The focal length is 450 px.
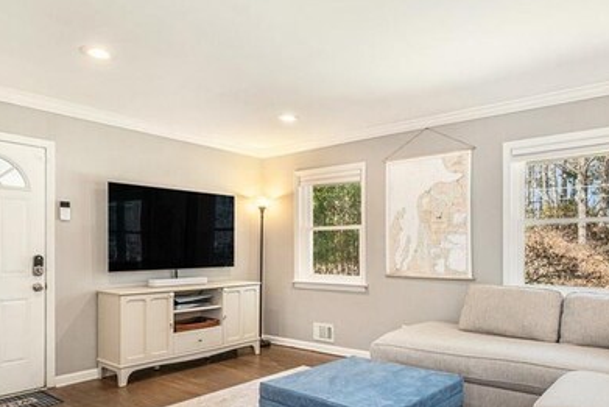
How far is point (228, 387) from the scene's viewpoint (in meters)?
3.83

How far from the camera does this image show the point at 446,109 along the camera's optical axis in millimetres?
4175

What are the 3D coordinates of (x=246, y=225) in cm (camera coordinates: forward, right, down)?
(573, -70, 29)

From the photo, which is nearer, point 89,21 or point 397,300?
point 89,21

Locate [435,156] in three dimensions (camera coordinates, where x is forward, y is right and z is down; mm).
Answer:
(4319, 1268, -438)

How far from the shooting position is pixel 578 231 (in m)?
3.53

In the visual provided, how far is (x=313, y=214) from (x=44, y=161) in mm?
2692

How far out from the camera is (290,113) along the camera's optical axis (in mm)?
4359

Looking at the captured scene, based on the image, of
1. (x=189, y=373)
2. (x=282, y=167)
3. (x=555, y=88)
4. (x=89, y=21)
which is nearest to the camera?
(x=89, y=21)

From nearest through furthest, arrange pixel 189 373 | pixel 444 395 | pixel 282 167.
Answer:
pixel 444 395
pixel 189 373
pixel 282 167

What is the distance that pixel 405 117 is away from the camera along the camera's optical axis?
4.44 meters

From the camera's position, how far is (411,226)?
4.41 metres

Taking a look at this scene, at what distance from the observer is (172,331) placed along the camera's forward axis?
4.33m

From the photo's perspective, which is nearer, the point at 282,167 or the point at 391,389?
the point at 391,389

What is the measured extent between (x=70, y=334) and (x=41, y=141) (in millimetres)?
1692

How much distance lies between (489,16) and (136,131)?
350 cm

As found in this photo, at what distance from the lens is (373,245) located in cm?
472

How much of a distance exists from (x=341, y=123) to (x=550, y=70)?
6.60 feet

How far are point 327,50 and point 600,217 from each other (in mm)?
2486

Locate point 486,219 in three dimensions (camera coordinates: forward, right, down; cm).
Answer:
(394, 164, 14)

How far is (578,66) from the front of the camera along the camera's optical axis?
3.14 metres

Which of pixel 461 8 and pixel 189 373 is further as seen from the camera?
pixel 189 373

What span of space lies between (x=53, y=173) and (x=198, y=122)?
1382 millimetres
